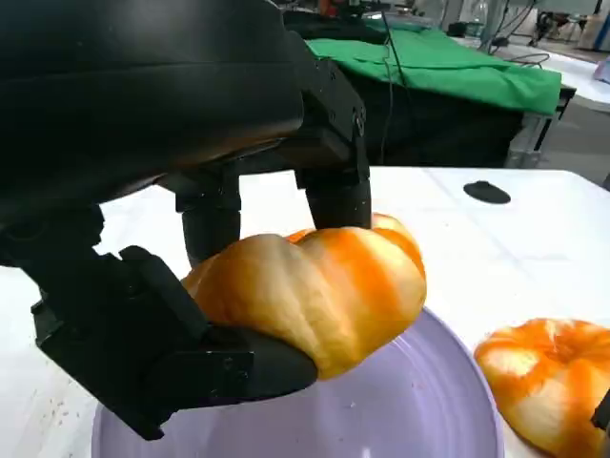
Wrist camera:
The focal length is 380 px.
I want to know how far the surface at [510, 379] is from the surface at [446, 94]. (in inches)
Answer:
about 23.6in
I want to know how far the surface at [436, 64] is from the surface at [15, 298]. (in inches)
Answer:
about 28.6in
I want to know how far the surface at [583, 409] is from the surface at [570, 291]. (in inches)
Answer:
about 6.8in
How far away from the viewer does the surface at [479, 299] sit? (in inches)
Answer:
about 11.9in
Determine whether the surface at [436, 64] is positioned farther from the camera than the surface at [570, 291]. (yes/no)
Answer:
yes
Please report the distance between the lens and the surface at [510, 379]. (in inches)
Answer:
about 8.0in
